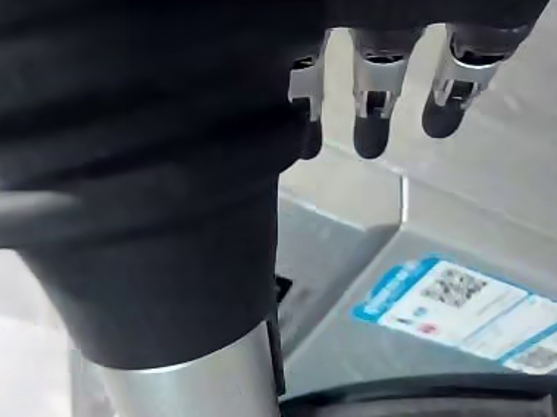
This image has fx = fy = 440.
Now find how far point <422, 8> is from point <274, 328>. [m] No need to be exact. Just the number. 0.06
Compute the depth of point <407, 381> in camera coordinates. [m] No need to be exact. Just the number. 0.24
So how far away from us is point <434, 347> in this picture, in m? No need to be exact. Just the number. 0.22
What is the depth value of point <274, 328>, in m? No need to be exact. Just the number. 0.07
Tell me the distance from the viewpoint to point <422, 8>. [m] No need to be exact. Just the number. 0.07
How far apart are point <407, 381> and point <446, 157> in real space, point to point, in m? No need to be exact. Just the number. 0.13
